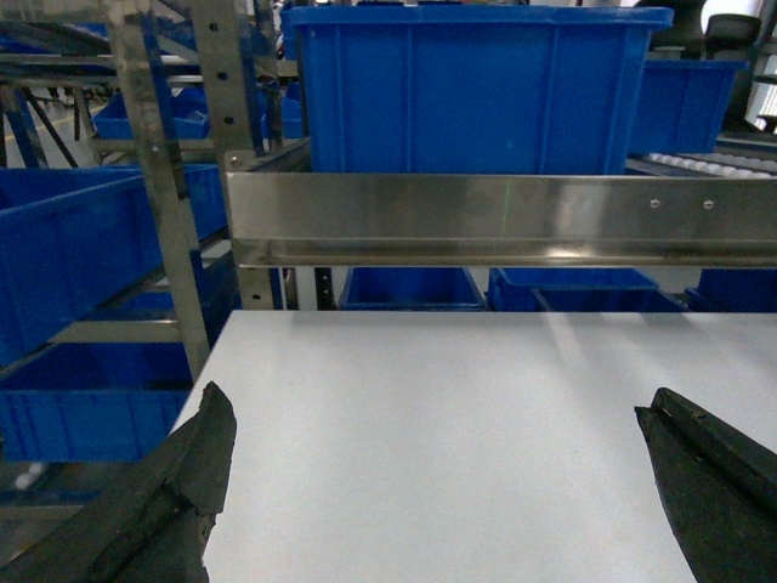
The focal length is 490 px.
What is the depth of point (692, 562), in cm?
8.5
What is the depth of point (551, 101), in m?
0.479
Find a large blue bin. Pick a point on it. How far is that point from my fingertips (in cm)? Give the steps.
Where the fingertips would meet: pixel (443, 413), depth ~ 10.0 cm
Large blue bin: pixel (452, 90), depth ~ 47.5 cm
Ahead = object depth - fingertip depth = 47.5 - 10.0 = 37.5 cm
Right of the fingertips ~ 4.1 cm
Down from the fingertips ~ -22.9 cm
Distance = sqrt(ahead**2 + right**2 + down**2) = sqrt(37.5**2 + 4.1**2 + (-22.9)**2) = 44.1 cm
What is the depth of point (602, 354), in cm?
54.7
